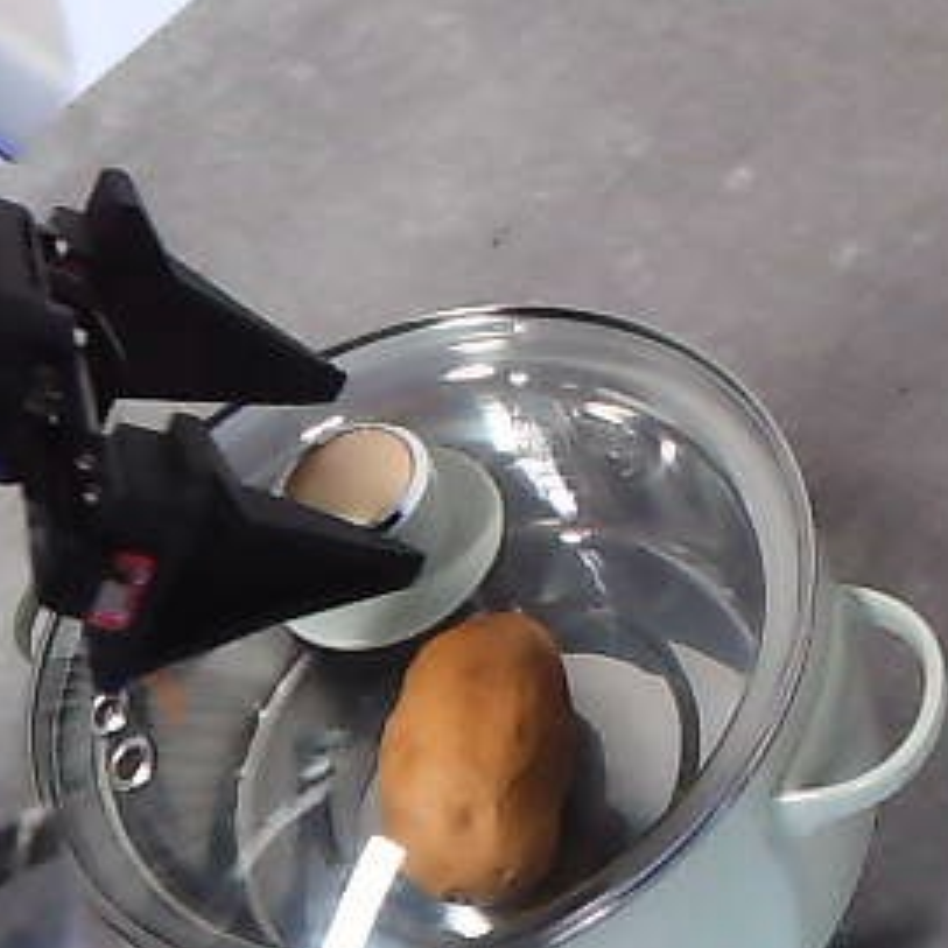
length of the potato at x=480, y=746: 9 centimetres.
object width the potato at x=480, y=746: 6 centimetres.
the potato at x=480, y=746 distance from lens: 47 centimetres.
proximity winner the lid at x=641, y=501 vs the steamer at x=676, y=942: The steamer.
